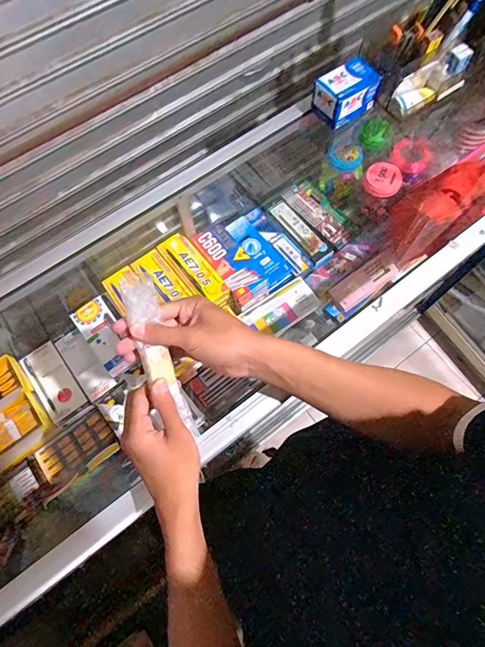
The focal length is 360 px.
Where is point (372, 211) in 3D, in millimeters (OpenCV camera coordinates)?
(264, -227, 734)

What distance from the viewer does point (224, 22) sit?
0.78 meters

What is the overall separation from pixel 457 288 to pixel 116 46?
1.33 metres

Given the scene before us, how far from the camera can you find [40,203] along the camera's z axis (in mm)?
847

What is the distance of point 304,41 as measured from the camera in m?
0.93

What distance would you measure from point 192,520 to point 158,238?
0.48m

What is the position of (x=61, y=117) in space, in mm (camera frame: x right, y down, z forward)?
(-362, -413, 728)

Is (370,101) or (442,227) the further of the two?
(442,227)

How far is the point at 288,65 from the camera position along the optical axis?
0.96m

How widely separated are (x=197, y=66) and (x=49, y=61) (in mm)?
323

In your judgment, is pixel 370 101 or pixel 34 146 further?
pixel 34 146

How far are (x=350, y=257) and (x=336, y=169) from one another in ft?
0.61

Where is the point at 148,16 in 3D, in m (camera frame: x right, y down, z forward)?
(-0.176, -0.575, 0.681)

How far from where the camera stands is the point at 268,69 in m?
0.95

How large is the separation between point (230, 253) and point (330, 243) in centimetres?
22.0

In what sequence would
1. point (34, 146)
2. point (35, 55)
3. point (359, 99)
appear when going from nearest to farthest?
1. point (359, 99)
2. point (35, 55)
3. point (34, 146)

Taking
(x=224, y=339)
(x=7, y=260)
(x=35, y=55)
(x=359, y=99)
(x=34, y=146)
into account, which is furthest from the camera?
(x=7, y=260)

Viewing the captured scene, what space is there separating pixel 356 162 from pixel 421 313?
877mm

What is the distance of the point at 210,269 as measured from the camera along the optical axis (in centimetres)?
64.6

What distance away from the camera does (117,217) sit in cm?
86.9

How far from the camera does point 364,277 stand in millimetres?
727

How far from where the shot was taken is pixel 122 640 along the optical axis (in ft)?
2.32

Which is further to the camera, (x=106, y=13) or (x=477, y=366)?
(x=477, y=366)
